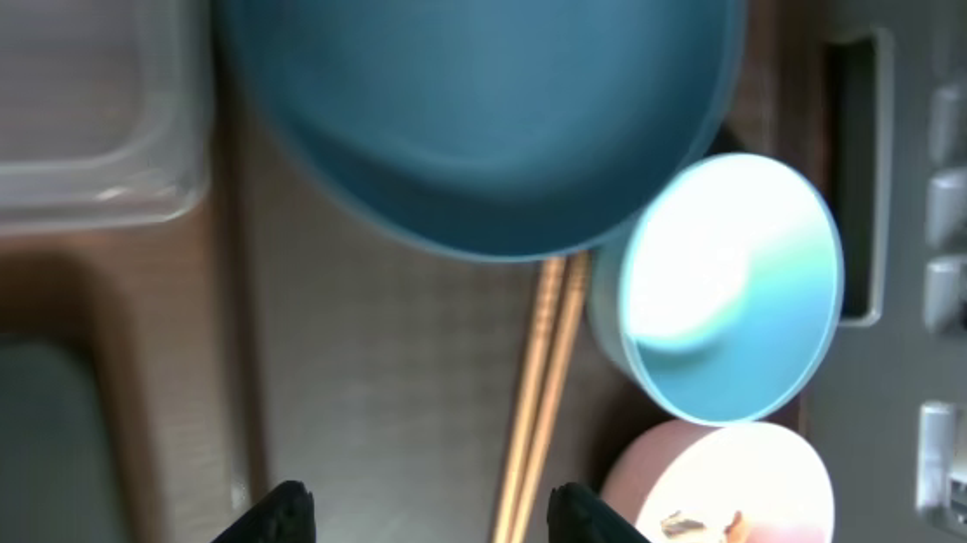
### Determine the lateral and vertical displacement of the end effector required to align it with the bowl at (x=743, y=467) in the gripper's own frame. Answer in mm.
164 mm to the right, then 129 mm down

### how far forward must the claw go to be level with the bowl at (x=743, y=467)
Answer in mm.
About 157 mm

